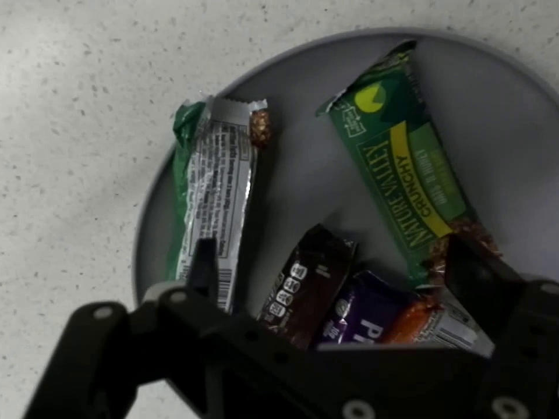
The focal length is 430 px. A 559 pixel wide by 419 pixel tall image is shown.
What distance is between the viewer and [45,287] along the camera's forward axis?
0.235 metres

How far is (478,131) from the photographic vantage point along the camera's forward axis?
0.775 ft

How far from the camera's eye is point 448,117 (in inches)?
9.12

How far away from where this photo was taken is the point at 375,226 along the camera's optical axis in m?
0.247

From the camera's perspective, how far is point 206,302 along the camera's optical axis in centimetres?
11.3

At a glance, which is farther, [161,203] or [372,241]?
[372,241]

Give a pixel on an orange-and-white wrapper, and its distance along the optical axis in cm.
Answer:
[414,320], 23.1 cm

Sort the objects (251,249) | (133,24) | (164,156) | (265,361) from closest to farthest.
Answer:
(265,361) < (133,24) < (164,156) < (251,249)

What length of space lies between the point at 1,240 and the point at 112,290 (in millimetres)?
65

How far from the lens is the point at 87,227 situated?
22.7 centimetres

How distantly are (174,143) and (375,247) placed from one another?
0.128m

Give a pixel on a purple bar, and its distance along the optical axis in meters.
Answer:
(365,309), 0.229 meters

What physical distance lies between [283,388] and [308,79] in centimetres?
17.1

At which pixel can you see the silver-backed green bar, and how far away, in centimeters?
(219, 169), 20.9 centimeters

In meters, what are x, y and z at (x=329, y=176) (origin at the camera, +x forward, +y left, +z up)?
(0.234, -0.027, 0.018)

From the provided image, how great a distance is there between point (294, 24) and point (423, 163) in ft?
0.302

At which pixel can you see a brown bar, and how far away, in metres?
(309, 285), 0.227 metres

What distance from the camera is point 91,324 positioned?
101mm

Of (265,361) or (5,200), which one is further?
(5,200)

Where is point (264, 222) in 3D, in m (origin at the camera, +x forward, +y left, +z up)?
(0.238, 0.009, -0.007)

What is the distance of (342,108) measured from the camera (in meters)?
0.206
